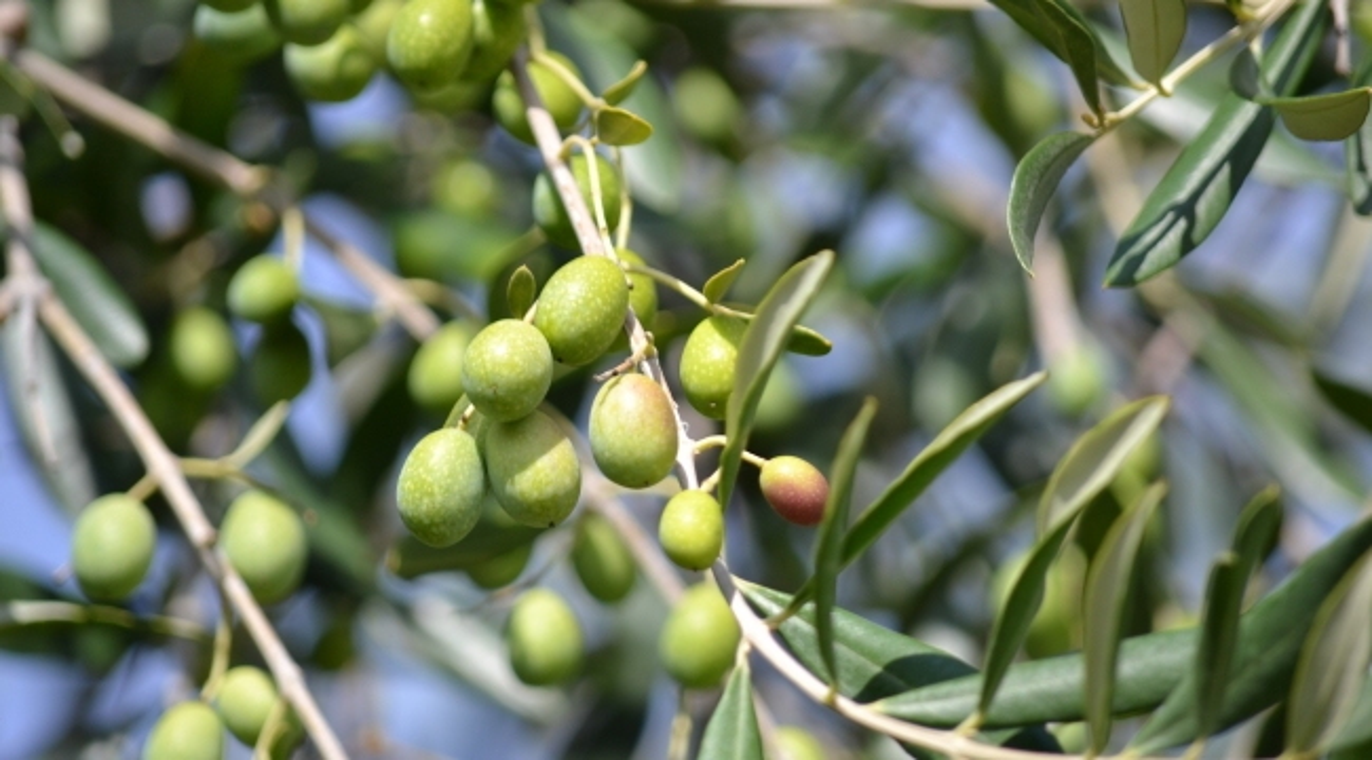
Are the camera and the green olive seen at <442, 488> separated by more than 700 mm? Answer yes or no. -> No
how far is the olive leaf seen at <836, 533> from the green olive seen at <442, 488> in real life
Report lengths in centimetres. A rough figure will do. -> About 7 cm
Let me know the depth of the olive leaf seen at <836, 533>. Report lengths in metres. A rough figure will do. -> About 0.35 m
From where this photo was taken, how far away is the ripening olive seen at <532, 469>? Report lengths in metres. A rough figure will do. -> About 0.37 m
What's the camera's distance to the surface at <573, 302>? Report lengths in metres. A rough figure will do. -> About 0.36 m
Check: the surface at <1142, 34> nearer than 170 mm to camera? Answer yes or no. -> No
